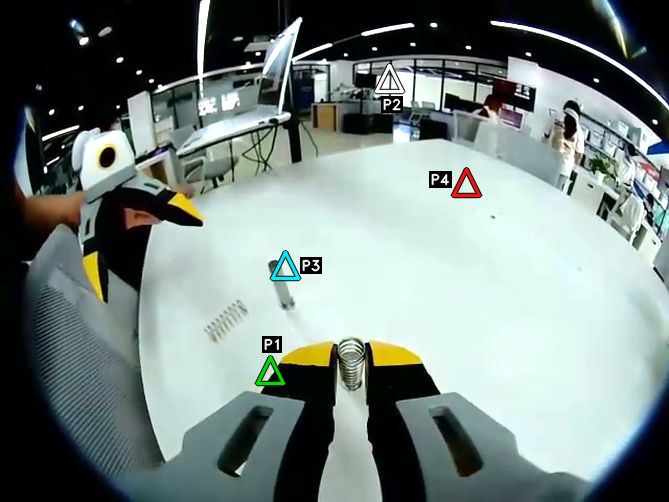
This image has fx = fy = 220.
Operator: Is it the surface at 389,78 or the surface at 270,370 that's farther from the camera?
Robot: the surface at 389,78
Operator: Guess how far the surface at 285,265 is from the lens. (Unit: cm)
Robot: approximately 26.8 centimetres
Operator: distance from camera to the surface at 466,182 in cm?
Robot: approximately 49.1 centimetres
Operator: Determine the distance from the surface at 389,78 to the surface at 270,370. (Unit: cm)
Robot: approximately 660.6 centimetres
